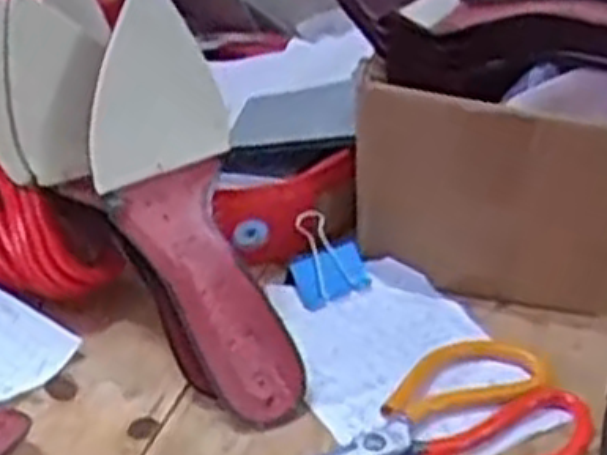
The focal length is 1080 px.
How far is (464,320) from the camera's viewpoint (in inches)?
27.63

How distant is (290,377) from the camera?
63.1 cm

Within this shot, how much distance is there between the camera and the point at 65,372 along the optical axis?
0.651 meters

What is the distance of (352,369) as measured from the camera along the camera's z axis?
2.162 ft

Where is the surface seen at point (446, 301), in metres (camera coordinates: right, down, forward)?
(0.095, 0.049, 0.712)

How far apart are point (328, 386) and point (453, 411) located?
7.7 cm

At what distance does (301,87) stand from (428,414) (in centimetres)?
33.2

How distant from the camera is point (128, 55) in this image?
2.155 feet

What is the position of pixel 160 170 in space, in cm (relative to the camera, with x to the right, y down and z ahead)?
(-8.9, -3.5, 68.0)

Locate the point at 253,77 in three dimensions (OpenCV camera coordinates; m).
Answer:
(-0.042, -0.125, 0.907)

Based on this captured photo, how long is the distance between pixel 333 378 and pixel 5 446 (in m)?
0.193

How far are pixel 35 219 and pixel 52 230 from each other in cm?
1.4

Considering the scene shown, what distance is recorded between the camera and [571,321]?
27.56 inches

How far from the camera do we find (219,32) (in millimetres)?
965

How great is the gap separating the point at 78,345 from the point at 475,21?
1.110 feet

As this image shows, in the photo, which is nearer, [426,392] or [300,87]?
[426,392]

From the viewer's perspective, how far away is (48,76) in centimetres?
65.9

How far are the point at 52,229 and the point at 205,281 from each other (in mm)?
121

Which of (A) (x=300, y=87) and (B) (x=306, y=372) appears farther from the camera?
(A) (x=300, y=87)

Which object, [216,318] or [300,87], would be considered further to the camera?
[300,87]

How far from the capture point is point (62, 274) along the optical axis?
26.98 inches
